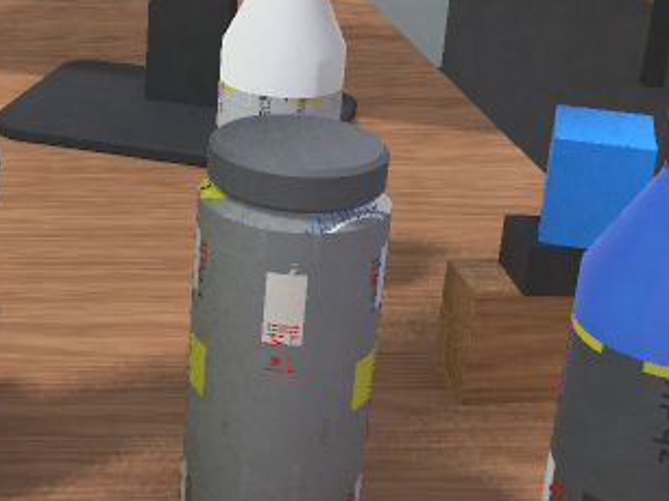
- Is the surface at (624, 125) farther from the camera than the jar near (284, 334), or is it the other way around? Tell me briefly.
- The surface at (624, 125).
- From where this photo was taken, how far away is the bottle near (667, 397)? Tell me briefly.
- The bottle near (667, 397) sits about 46.0 cm away.
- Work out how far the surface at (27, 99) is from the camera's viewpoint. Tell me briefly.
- About 94.7 cm.
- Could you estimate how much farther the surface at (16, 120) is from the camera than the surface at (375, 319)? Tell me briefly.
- Close to 41.0 cm.
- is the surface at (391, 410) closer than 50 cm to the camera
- no
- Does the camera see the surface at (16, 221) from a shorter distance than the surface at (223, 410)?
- no
